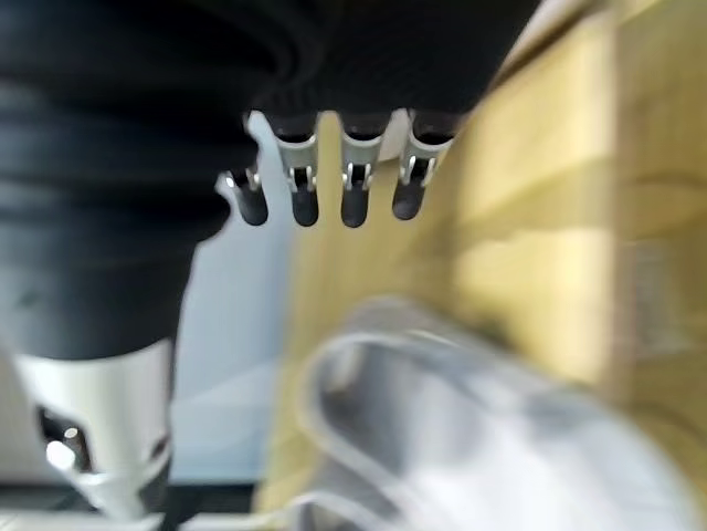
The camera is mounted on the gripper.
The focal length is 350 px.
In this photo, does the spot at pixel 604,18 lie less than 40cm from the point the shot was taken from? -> Yes.
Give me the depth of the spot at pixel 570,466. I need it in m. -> 0.112m.
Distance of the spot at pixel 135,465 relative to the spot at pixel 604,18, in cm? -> 24.6cm.
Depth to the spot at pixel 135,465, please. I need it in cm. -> 8.5cm.
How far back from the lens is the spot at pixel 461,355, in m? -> 0.149m.
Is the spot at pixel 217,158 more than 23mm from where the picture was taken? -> Yes.
